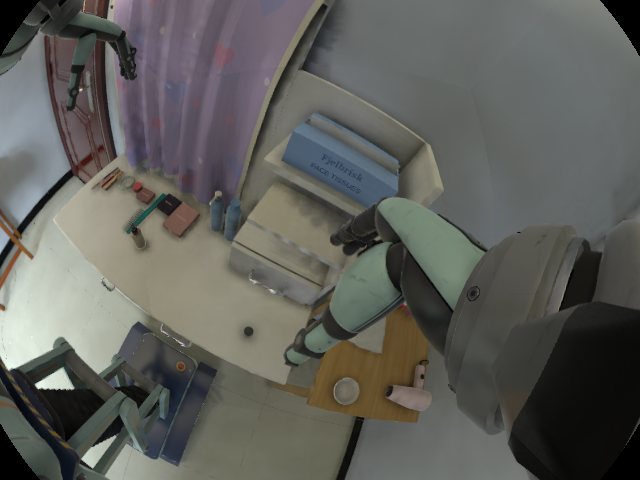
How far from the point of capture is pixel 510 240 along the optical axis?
46 mm

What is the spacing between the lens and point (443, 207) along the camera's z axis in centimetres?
52.6

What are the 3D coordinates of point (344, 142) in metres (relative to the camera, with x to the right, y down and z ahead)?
(0.040, -0.160, 0.339)

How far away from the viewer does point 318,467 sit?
85.0 centimetres

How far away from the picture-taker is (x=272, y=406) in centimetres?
101.1

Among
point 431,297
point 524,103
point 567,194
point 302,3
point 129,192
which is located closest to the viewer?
point 431,297

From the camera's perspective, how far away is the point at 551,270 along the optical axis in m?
0.028

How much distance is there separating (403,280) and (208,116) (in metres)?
0.531

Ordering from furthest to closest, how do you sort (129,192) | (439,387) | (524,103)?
(439,387) → (129,192) → (524,103)

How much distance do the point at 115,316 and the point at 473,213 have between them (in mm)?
1752

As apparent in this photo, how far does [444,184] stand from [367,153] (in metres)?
0.267

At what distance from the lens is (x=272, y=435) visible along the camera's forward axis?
903mm

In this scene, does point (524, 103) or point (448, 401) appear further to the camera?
point (448, 401)

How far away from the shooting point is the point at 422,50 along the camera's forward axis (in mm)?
280

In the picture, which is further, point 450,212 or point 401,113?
point 450,212

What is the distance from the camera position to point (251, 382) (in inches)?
41.27

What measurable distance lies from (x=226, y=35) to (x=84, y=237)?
0.716 meters

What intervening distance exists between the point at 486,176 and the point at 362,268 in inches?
20.89

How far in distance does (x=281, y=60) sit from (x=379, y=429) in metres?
1.575

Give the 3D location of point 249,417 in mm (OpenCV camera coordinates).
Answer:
(-395, 995, 923)

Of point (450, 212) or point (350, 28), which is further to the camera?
point (450, 212)

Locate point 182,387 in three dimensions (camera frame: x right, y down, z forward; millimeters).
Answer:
(-645, 692, 739)

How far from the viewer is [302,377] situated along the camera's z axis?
117.9 centimetres
